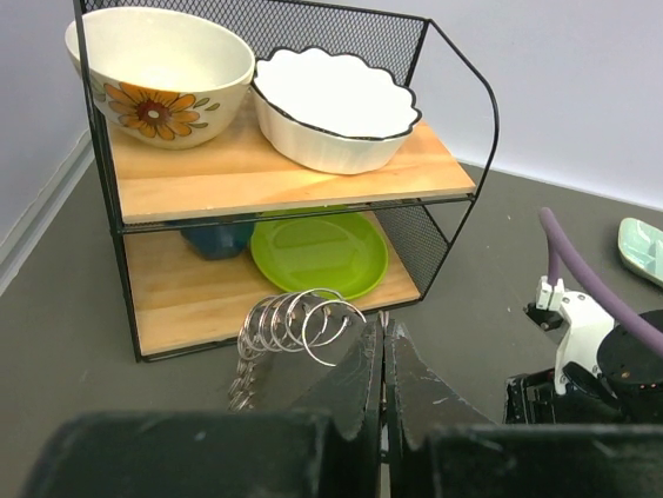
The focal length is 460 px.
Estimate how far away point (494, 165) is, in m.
0.798
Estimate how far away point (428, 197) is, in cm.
40.0
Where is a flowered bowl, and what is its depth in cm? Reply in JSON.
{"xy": [171, 73], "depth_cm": 34.9}
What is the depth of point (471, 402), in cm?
46.5
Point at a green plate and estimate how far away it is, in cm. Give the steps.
Location: (335, 252)
Endpoints: (257, 264), (387, 253)
Apparent span = sqrt((387 - 257)^2 + (264 - 253)^2) = 130 px
Physical span: about 14.5 cm
Depth = focal length * physical span / apparent span = 460 * 14.5 / 130 = 51.3 cm
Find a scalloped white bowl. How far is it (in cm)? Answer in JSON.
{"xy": [335, 114], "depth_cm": 35.7}
